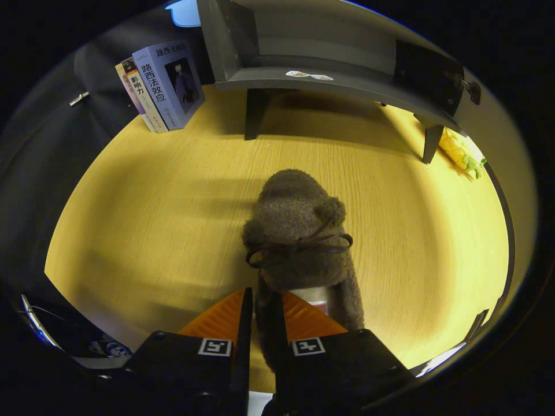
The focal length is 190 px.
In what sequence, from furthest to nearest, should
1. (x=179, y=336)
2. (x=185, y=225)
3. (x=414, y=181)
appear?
1. (x=414, y=181)
2. (x=185, y=225)
3. (x=179, y=336)

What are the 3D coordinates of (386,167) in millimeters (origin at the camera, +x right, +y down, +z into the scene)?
(176, -75, 263)

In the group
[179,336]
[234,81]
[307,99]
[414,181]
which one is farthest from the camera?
[307,99]

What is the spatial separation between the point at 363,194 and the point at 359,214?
0.035 meters

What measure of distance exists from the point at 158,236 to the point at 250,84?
0.785 feet

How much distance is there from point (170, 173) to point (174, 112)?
14.6 centimetres

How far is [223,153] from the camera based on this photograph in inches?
10.61

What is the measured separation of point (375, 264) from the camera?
0.633 feet

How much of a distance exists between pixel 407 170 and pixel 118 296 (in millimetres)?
497

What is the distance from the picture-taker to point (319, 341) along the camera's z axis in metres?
0.065

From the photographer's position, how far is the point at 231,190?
0.237 m

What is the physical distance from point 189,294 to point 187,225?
0.315ft

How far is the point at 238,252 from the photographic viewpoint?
19.9 centimetres

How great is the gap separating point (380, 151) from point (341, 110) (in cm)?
14.1

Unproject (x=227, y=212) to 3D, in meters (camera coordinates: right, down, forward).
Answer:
(-0.060, 0.006, 0.222)

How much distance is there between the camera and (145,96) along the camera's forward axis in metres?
0.216

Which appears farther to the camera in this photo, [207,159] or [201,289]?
[207,159]

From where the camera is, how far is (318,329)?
0.081 meters

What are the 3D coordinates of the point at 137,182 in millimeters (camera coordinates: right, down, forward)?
(-225, -50, 245)

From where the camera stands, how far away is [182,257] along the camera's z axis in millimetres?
193

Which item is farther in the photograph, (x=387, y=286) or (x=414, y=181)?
(x=414, y=181)

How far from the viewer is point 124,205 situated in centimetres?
22.4

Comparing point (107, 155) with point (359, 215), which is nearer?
point (359, 215)
